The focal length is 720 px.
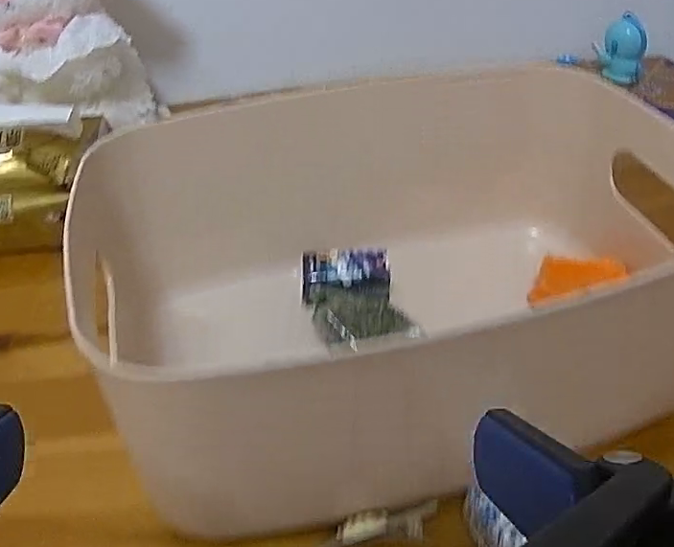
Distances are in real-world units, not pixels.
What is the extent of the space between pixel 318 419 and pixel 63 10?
0.42 metres

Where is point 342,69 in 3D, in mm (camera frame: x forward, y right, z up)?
(701, 8, 205)

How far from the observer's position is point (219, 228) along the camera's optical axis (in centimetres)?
41.1

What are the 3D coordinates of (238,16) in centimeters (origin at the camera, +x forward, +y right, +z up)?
(64.7, -9.1, 24.4)

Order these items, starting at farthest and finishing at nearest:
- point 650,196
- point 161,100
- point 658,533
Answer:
1. point 161,100
2. point 650,196
3. point 658,533

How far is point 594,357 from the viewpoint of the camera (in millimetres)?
261

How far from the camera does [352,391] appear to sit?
0.23 m

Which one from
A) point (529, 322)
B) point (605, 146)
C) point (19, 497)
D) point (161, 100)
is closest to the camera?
point (529, 322)

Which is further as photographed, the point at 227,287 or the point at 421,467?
the point at 227,287

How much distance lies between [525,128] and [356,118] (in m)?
0.11

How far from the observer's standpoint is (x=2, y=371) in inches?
15.20

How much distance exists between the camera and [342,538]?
0.28 m

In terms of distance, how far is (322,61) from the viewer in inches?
27.24

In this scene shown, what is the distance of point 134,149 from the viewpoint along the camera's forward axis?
0.37m

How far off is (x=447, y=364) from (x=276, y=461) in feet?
0.23

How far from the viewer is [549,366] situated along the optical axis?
0.835 ft

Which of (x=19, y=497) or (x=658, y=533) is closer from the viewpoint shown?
(x=658, y=533)

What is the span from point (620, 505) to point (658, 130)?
0.32m

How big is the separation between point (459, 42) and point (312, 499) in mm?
562

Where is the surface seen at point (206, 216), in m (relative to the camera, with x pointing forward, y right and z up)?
(0.404, -0.074, 0.033)

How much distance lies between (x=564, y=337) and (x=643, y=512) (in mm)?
164

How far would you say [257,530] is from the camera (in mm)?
285
